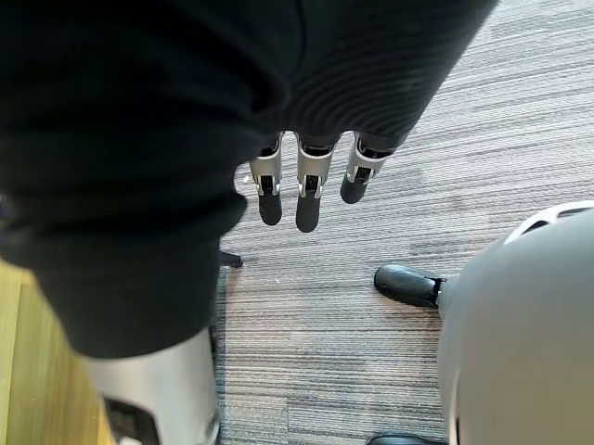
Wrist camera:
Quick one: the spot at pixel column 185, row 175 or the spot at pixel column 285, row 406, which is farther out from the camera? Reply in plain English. Of the spot at pixel column 285, row 406 and the spot at pixel column 185, row 175, the more distant from the viewpoint is the spot at pixel column 285, row 406.
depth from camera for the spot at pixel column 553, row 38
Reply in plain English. The spot at pixel column 553, row 38 lies at roughly 52.3 cm from the camera.
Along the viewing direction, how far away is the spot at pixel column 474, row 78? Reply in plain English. The depth at the spot at pixel column 474, row 78 is 55.7 cm.
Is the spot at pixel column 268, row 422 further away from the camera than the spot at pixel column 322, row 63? Yes
